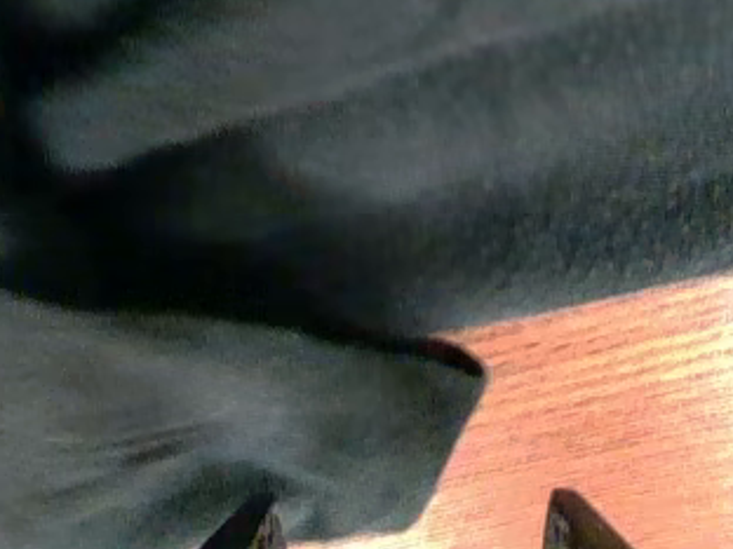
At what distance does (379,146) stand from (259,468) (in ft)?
0.19

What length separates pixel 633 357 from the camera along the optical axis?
10.8 centimetres

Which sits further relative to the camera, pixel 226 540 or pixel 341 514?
pixel 341 514

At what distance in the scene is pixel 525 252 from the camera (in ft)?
0.32

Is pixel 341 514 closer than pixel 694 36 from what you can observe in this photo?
No

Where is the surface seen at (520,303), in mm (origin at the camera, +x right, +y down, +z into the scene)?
(21, 4, 102)

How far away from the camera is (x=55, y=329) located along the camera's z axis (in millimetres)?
103

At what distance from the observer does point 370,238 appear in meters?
0.10

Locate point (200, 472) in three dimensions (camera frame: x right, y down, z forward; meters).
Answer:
(-0.026, 0.032, 0.124)

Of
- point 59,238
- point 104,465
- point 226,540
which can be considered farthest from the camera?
point 104,465

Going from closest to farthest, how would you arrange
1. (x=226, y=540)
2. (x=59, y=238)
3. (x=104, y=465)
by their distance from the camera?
(x=226, y=540) → (x=59, y=238) → (x=104, y=465)

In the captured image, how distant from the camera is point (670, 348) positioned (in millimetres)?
106

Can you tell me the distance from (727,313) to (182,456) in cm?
8.4

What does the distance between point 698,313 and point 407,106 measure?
4.9 centimetres

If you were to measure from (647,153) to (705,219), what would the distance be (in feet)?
0.04

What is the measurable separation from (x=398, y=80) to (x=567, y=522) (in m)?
0.05

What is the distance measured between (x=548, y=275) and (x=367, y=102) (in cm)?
3.2

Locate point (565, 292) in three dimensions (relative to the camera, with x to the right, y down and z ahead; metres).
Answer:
(0.026, 0.002, 0.100)

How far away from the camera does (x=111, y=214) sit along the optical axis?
0.10 metres

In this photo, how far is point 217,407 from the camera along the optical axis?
4.38 inches

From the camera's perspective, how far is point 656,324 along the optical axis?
104 mm

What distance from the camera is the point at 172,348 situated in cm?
10.4
